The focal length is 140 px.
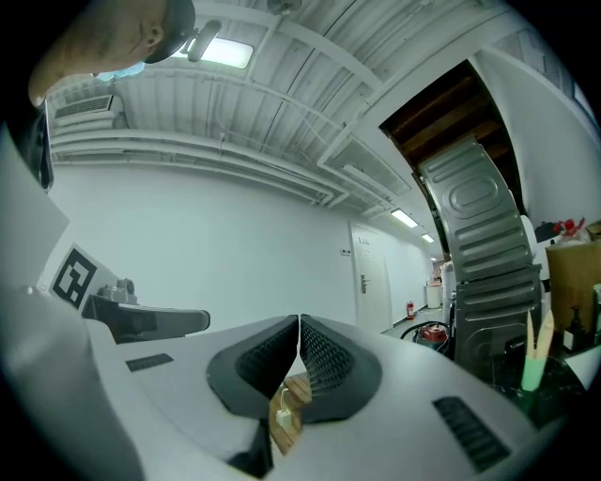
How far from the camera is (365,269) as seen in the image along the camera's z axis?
2.35 meters

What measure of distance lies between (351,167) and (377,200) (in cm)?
106.6

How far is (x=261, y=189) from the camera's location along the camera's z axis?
6.001ft

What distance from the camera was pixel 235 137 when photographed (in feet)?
4.55

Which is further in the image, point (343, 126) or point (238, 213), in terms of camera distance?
point (238, 213)

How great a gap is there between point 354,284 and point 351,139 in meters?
1.99

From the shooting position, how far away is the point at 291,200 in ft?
6.58

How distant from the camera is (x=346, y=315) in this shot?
187.9cm

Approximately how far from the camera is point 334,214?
235.7 centimetres

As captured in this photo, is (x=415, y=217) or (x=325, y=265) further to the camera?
(x=415, y=217)

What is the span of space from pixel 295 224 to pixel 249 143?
1.22 metres

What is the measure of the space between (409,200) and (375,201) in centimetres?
78.1

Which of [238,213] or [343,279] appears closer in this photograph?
[238,213]

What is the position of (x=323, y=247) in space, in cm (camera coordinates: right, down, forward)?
(33.2, 6.0, 202.7)

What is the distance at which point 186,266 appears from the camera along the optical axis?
1.16 m

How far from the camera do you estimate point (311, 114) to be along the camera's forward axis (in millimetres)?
1188

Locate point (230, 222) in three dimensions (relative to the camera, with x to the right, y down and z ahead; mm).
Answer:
(-798, -243, 1504)
